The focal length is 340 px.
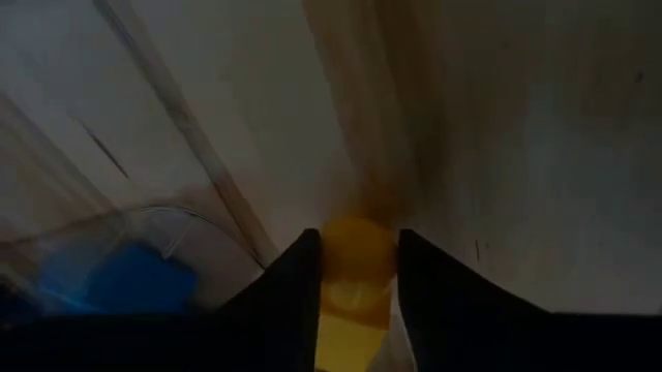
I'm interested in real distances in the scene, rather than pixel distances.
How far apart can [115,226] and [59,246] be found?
0.188ft

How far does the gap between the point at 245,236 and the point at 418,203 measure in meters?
0.073

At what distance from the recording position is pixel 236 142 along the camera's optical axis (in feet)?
0.350

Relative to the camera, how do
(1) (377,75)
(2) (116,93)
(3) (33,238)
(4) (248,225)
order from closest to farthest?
(1) (377,75), (2) (116,93), (4) (248,225), (3) (33,238)

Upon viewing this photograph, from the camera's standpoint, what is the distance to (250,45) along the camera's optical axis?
0.278ft

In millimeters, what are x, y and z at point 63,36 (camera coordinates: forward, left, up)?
(93, 76, 43)

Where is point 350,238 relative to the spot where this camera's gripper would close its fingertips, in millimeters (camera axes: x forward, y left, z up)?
(-6, 5, 4)

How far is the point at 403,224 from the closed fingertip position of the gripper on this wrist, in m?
0.017

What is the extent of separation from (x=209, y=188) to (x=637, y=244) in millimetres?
143

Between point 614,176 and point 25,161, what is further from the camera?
point 25,161

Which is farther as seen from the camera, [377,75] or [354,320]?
[354,320]

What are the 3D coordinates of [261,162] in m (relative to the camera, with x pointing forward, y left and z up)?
(0.111, 0.024, 0.009)

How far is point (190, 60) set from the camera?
0.298 ft

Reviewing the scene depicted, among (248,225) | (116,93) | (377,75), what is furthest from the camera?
(248,225)

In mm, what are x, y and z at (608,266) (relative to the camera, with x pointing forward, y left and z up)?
(111, -92, -26)

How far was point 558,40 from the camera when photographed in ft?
0.230

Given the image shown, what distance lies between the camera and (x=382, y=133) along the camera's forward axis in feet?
0.309

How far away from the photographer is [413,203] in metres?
0.109

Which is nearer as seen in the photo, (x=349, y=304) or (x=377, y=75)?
(x=377, y=75)

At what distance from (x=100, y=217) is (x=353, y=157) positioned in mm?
127

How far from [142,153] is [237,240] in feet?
0.166

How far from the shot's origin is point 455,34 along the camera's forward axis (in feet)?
0.241

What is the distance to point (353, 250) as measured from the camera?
10.2 centimetres

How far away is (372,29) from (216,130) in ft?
0.188

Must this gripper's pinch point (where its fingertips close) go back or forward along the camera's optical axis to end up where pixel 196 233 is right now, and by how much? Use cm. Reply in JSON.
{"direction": "forward", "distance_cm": 3.6}

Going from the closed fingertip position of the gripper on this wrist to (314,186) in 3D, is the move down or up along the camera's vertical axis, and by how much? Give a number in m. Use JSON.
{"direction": "up", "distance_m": 0.020}

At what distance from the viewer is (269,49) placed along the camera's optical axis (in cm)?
8.4
